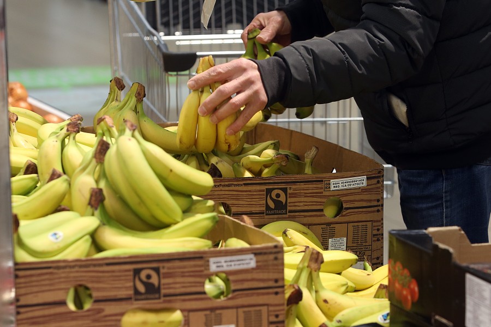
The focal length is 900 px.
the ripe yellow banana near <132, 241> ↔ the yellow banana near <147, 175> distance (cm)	11.8
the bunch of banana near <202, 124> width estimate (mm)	134
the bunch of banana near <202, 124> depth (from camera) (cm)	200.0
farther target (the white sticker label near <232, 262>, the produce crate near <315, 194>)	produce crate
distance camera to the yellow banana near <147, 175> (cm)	154.4
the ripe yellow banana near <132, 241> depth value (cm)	154.6
